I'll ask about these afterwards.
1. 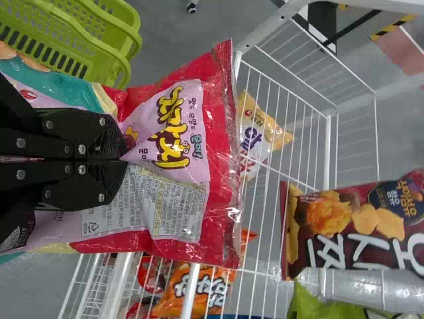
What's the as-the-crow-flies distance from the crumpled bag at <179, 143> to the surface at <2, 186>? 9.9 cm
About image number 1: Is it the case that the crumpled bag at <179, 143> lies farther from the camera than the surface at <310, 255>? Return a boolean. false
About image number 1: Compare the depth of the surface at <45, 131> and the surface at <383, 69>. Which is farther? the surface at <383, 69>
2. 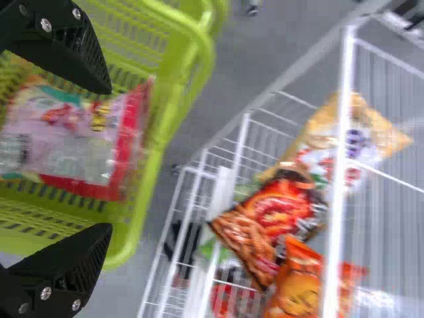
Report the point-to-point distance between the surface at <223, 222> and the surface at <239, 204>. 4.3 cm
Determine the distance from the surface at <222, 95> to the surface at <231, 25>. 45.9 cm
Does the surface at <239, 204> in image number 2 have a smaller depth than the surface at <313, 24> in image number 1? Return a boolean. true
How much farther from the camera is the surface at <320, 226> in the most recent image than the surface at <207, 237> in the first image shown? 30.4 cm
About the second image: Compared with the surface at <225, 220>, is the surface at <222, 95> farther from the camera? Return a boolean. true
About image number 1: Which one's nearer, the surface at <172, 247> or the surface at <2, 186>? the surface at <2, 186>
